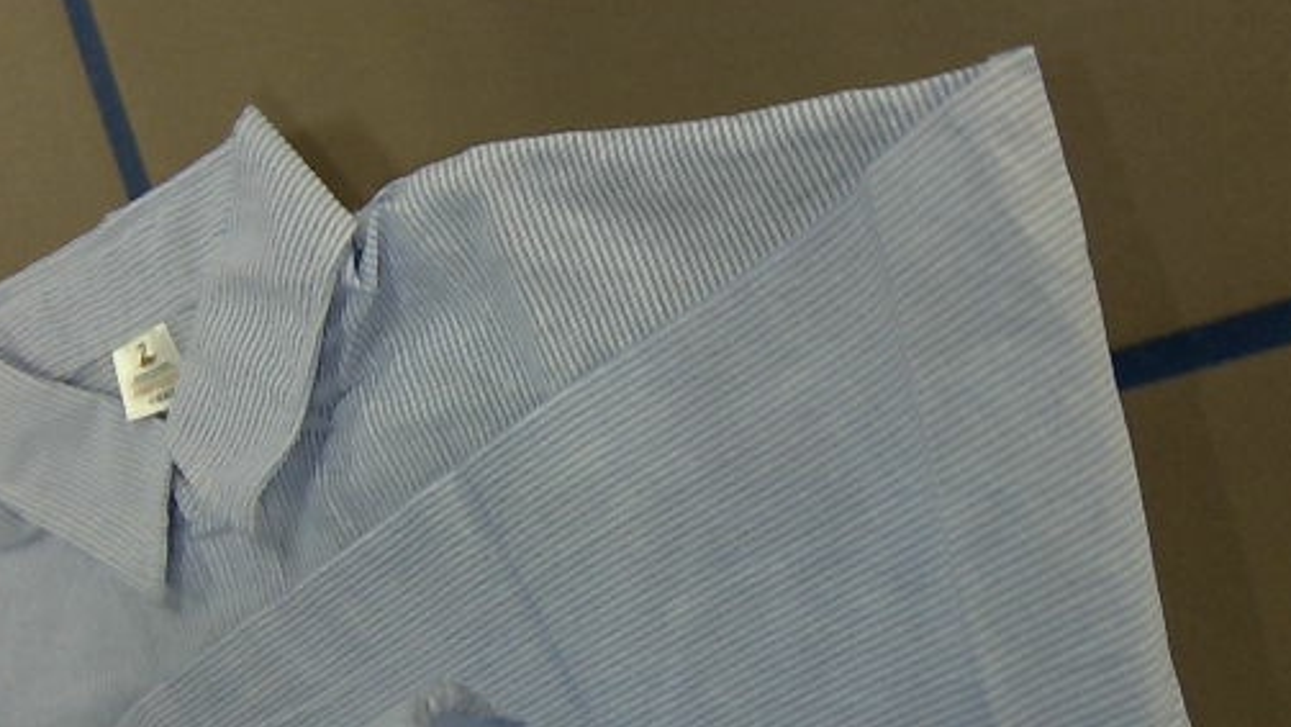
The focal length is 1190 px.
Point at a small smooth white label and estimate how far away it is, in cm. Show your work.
Location: (147, 366)
Edge pixels: (140, 337), (159, 411)
Size in pixels = sqrt((159 - 140)**2 + (411 - 337)**2) = 76 px
Real size ~ 2.4 cm
Depth = focal length * real size / size in pixels = 1190 * 2.4 / 76 = 37.6 cm
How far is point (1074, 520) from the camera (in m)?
0.28
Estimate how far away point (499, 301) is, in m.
0.33
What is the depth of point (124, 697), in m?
0.39
